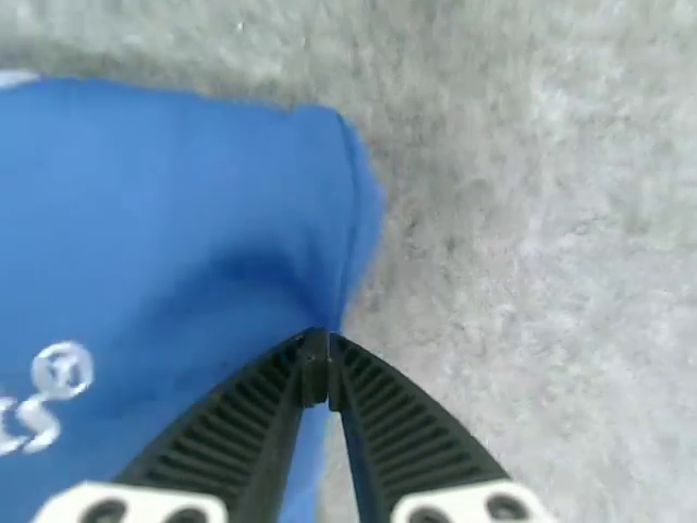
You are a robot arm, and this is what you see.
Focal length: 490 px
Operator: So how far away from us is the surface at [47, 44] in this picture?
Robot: 11.7 cm
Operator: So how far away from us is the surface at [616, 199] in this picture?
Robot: 18.8 cm
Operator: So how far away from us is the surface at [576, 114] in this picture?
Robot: 17.7 cm
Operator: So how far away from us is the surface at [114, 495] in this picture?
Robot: 7.2 cm
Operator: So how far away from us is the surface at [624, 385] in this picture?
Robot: 20.1 cm
